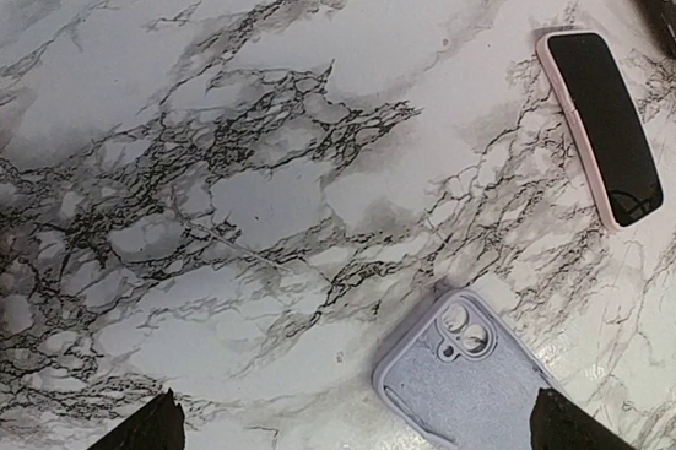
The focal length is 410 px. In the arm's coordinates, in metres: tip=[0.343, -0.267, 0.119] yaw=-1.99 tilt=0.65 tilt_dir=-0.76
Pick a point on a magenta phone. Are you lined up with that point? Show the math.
Magenta phone: pixel (580, 66)
Spot straight below the gripper: (304, 351)
Error right in the image ≈ 0.195 m
Error up in the image ≈ 0.179 m
Image right, in the arm's axes = (cos(yaw), sin(yaw)) = (cos(-1.99), sin(-1.99)) = (-0.407, -0.913)
Image up, in the arm's axes = (-sin(yaw), cos(yaw)) = (0.913, -0.407)
Move = error right × image right + error up × image up = 0.195 × (-0.407, -0.913) + 0.179 × (0.913, -0.407) = (0.084, -0.251) m
Goal = tip + move = (0.343, -0.267) + (0.084, -0.251) = (0.427, -0.518) m
Distance to move = √(0.084² + (-0.251)²) = 0.265 m
Lined up (within 0.02 m)? 0.265 ≥ 0.02, so no
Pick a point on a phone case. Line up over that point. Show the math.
Phone case: pixel (463, 383)
Spot straight below the gripper: (304, 351)
Error right in the image ≈ 0.088 m
Error up in the image ≈ -0.024 m
Image right, in the arm's axes = (cos(yaw), sin(yaw)) = (cos(-1.99), sin(-1.99)) = (-0.407, -0.913)
Image up, in the arm's axes = (-sin(yaw), cos(yaw)) = (0.913, -0.407)
Move = error right × image right + error up × image up = 0.088 × (-0.407, -0.913) + (-0.024) × (0.913, -0.407) = (-0.058, -0.071) m
Goal = tip + move = (0.343, -0.267) + (-0.058, -0.071) = (0.285, -0.338) m
Distance to move = √((-0.058)² + (-0.071)²) = 0.092 m
Lined up to begin with (within 0.02 m)? 0.092 ≥ 0.02, so no
